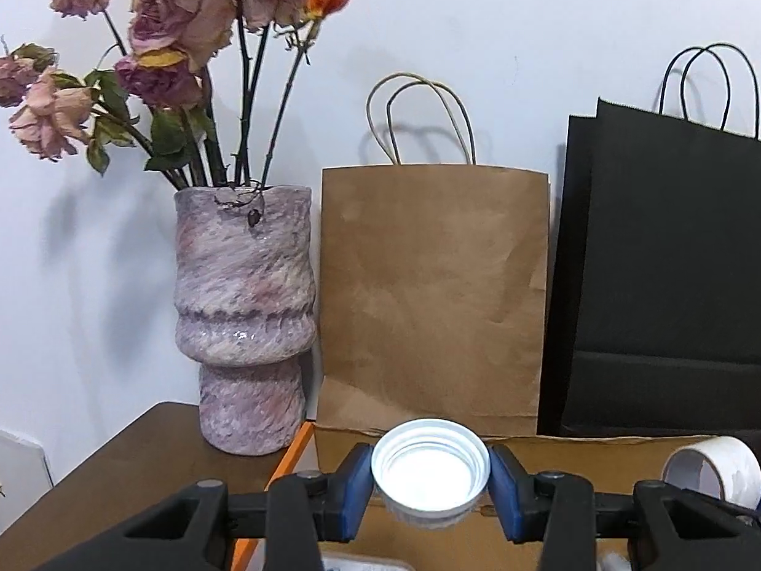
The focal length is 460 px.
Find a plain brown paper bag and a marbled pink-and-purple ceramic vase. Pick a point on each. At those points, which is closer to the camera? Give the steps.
Plain brown paper bag: at (433, 295), depth ≈ 39.4 cm
Marbled pink-and-purple ceramic vase: at (248, 326), depth ≈ 35.4 cm
Comparison: 35.4 < 39.4
Closer to the camera: marbled pink-and-purple ceramic vase
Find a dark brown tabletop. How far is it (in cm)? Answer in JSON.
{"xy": [98, 485], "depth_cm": 31.0}
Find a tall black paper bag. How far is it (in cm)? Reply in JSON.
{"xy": [691, 276], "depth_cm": 33.0}
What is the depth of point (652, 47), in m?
0.370
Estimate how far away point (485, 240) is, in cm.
38.3
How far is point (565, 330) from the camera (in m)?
0.372
